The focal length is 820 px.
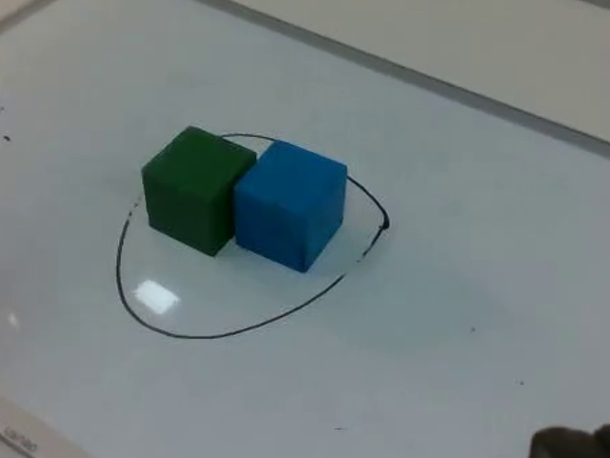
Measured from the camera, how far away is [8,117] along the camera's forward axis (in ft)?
1.943

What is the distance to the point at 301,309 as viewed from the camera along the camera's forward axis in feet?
1.569

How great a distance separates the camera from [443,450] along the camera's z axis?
1.375ft

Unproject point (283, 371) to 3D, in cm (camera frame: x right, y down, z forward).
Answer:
(-1.1, 7.8, 44.8)

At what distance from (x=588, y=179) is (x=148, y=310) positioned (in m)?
0.305

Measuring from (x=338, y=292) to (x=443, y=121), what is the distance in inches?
7.13

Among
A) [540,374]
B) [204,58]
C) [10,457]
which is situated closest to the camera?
[10,457]

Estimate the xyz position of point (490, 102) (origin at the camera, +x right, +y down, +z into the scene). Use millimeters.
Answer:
(136, -93, 621)

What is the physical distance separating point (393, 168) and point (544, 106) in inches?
5.46

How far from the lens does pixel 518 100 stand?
62.8cm

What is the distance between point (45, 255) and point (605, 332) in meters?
0.332

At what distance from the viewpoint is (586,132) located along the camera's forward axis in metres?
0.605

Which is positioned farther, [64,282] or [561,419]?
[64,282]

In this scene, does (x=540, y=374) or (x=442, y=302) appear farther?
(x=442, y=302)

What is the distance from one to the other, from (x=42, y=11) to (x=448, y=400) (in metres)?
0.469

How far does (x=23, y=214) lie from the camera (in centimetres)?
52.5

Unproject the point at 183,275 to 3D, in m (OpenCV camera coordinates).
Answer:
(-0.073, 0.028, 0.493)

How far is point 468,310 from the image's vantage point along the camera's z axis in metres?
0.482

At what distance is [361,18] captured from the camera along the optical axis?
699mm

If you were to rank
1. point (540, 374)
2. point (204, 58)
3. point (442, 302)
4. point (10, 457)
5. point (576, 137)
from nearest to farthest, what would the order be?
point (10, 457) → point (540, 374) → point (442, 302) → point (576, 137) → point (204, 58)

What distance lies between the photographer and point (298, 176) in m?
0.477

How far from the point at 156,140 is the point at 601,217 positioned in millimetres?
301

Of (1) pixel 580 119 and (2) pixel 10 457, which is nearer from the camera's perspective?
(2) pixel 10 457
